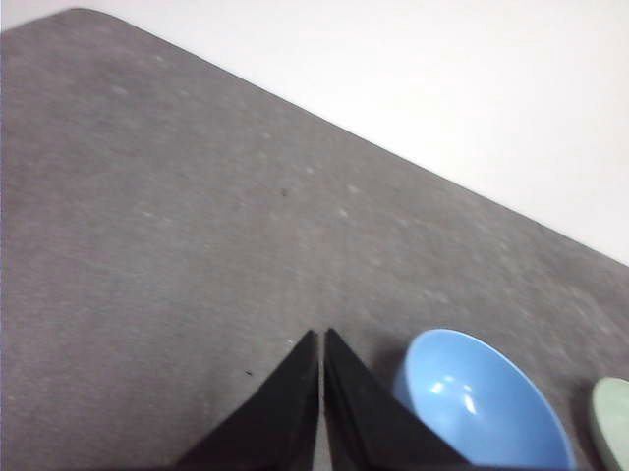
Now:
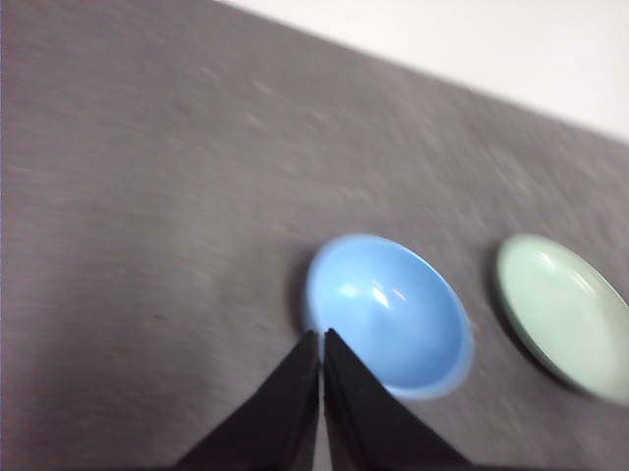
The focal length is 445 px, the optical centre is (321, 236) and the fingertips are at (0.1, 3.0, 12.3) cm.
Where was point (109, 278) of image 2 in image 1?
[206, 323]
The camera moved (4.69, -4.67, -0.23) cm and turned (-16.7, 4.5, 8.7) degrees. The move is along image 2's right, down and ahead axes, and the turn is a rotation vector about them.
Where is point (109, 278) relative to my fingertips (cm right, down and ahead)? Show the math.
Same point in image 1: (206, 323)
Lens distortion: small
Without the rotation = (206, 323) rotated by (16.7, -4.5, -8.7) degrees = (175, 212)
Disparity in x = 175 - 109 = 66 px
Pixels from centre = 175 - 321 = -146 px
Depth = (focal length * move right - pixels from centre * move ahead) / disparity = (445 * 4.69 - (-146) * (-0.23)) / 66 = (2087.05 - 33.58) / 66 = 2053.47 / 66 = 31.1 cm
Right of the camera = (x - centre x) * depth / focal length = (109 - 321) * 31.1 / 445 = -14.8 cm
Down from the camera = (y - centre y) * depth / focal length = (278 - 236) * 31.1 / 445 = 2.9 cm
From the fingertips = (right, down, depth) - fingertips = (-14.8, 2.9, 31.1) - (0.1, 3.0, 12.3) = (-14.9, -0.1, 18.8) cm
Is that point where the fingertips would close? no
